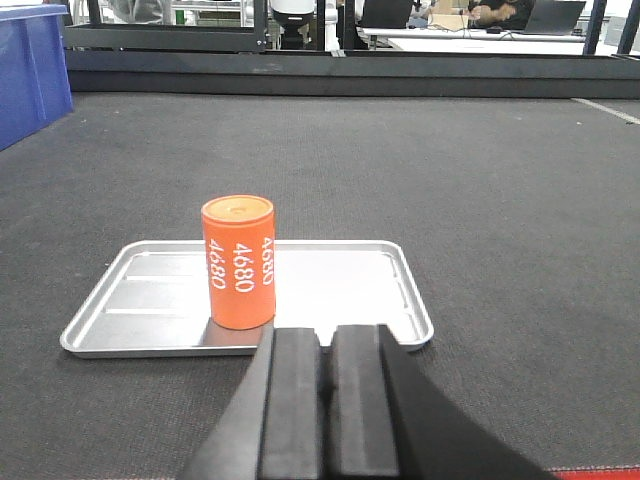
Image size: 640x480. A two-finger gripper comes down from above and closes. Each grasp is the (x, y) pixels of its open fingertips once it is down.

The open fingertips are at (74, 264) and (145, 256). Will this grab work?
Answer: No

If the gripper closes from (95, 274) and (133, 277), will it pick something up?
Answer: Yes

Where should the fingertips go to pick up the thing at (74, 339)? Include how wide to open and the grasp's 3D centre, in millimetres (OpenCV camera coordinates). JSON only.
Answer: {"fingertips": [[67, 310], [121, 302]], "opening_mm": 35, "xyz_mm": [-159, 59, 350]}

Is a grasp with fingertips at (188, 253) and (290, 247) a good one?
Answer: Yes

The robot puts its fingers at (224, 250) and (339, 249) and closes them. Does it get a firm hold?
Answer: No

